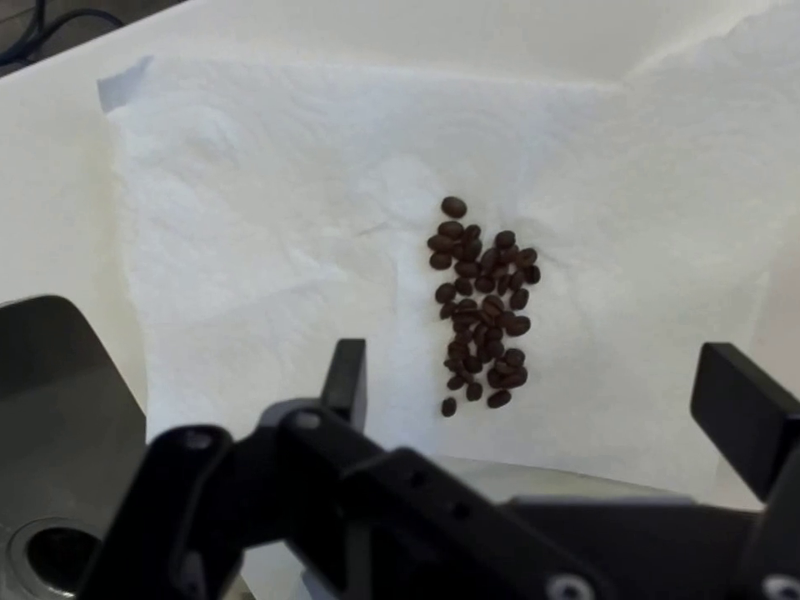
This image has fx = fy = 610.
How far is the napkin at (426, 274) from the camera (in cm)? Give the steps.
True size ~ 28.5 cm
Edges: (132, 300), (779, 244)
Size in pixels = sqrt((779 - 132)**2 + (300 - 244)**2) = 649 px
Depth = focal length * true size / size in pixels = 610 * 28.5 / 649 = 26.8 cm
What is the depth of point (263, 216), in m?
0.26
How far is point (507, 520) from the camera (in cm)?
8.2
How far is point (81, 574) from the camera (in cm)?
59.4
